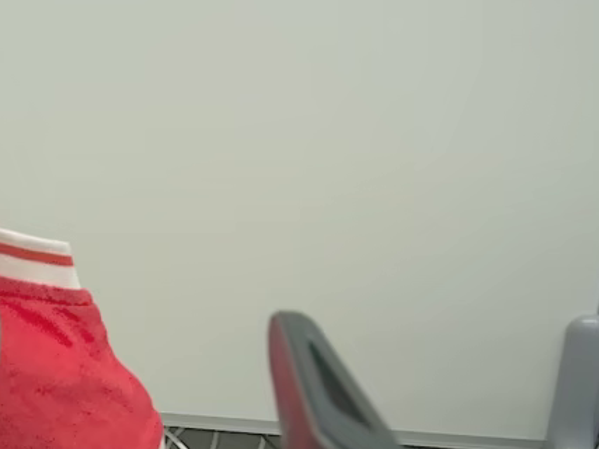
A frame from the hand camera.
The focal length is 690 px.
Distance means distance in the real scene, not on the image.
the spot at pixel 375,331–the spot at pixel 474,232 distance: 152 mm.
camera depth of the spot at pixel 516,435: 852 mm.
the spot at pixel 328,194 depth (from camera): 750 mm.
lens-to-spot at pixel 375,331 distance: 809 mm.
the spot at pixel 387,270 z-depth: 778 mm.
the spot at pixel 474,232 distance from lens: 760 mm.
